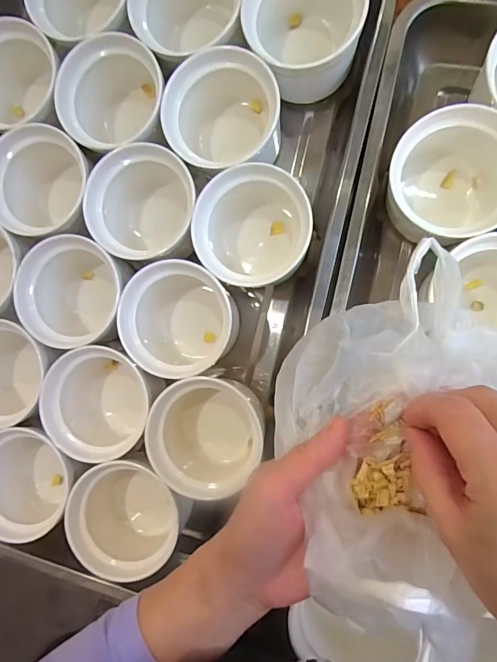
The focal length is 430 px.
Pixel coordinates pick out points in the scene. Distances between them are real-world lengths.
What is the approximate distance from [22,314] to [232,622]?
0.289 m

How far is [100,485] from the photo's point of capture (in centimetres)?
41.6

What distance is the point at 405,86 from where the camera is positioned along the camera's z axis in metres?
0.367

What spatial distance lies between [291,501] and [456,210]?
29.7cm

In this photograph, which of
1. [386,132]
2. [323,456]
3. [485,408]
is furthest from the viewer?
[386,132]

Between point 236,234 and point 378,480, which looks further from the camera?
point 236,234

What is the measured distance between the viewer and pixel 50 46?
0.373m

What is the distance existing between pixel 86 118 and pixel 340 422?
38.0 centimetres

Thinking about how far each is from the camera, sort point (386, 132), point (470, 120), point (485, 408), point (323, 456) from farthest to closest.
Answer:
1. point (386, 132)
2. point (470, 120)
3. point (323, 456)
4. point (485, 408)

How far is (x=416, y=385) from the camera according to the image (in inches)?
9.07

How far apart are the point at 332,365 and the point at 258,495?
0.082 meters

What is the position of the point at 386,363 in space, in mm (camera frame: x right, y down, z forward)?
(78, 18, 242)

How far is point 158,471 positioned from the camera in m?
0.355

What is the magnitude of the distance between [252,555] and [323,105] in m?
0.389

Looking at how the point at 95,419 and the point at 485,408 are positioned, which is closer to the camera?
the point at 485,408

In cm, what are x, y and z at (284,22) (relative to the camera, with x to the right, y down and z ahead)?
(3.4, -28.5, 39.7)

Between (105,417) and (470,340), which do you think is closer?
(470,340)

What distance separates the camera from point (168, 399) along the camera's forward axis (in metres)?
0.356

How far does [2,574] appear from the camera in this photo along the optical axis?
57.36 inches

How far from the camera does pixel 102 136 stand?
435 millimetres

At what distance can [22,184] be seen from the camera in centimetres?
40.9

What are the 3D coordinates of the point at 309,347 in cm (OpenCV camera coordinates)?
(3.6, 1.0, 25.5)

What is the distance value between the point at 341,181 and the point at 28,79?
33.6cm
